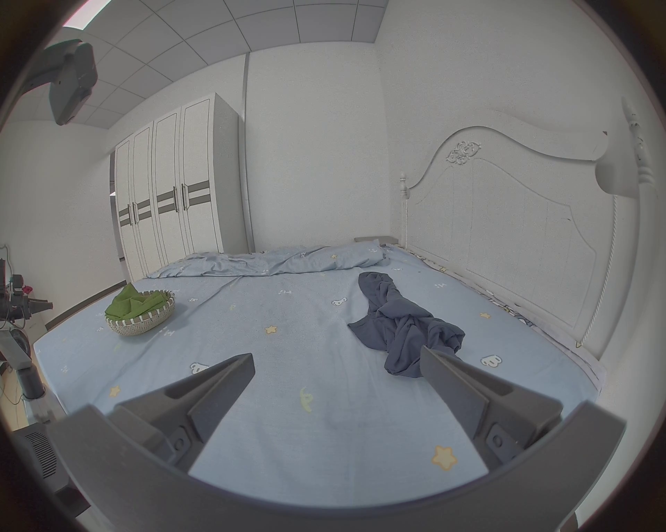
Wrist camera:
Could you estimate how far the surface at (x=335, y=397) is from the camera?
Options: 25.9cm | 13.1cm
25.9cm
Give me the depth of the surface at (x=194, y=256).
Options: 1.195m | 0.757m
1.195m
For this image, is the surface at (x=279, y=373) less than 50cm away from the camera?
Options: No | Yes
Yes
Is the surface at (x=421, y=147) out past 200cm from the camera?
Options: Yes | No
No
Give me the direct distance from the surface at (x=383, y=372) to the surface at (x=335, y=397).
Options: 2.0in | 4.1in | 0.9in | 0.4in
4.1in
